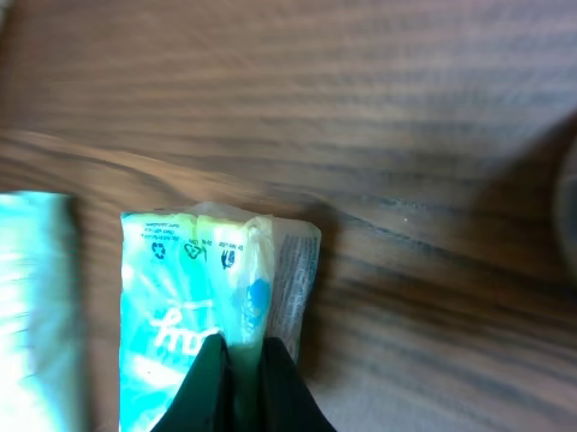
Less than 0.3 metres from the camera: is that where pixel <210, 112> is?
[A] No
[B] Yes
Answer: B
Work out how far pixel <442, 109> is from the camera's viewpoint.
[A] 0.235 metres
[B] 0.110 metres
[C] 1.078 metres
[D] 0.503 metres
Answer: B
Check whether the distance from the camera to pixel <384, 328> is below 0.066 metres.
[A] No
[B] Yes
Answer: A
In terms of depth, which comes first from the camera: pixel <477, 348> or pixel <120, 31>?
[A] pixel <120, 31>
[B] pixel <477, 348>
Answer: B
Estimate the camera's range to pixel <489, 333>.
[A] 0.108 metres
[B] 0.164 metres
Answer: A
